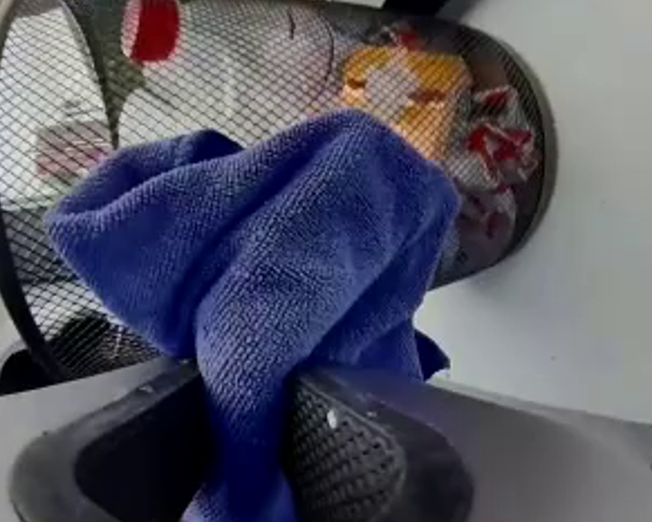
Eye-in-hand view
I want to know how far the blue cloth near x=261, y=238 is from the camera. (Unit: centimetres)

Roughly 9.4 cm.

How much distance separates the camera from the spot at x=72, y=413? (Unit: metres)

About 0.064 m.

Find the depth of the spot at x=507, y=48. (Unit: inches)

Its depth is about 7.8 in.

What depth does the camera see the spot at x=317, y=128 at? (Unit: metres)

About 0.096 m.

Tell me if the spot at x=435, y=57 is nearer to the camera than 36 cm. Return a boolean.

True

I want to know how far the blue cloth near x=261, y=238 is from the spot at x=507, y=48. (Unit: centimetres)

~22.1 cm

